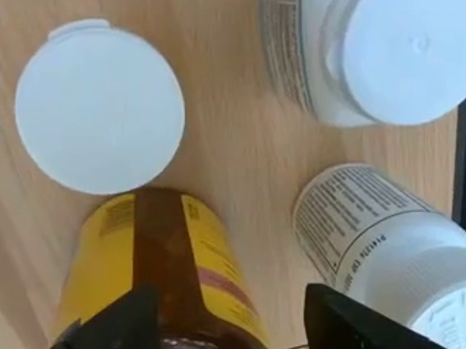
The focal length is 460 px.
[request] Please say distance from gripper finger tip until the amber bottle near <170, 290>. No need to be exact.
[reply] 25 millimetres
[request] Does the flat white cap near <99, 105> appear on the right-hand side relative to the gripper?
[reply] No
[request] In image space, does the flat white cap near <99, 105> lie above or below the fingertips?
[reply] Above
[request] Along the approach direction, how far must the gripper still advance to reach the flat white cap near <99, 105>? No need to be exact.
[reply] 27 millimetres
